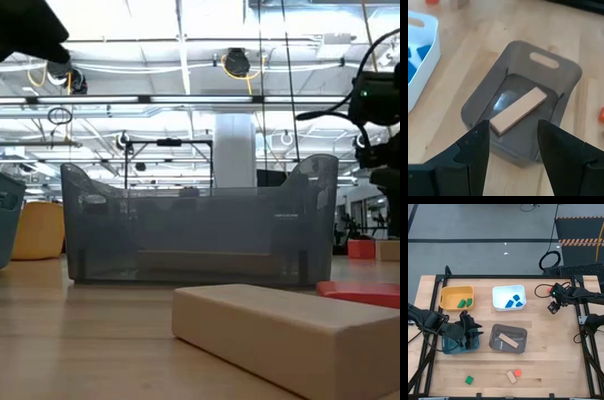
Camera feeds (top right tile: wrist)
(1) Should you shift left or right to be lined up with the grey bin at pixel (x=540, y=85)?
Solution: Pretty sure it's right.
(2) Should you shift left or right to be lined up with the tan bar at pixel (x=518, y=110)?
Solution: Pretty sure it's right.
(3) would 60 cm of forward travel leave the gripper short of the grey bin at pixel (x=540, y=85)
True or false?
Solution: false
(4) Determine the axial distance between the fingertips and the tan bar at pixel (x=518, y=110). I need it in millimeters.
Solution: Estimated 200 mm.
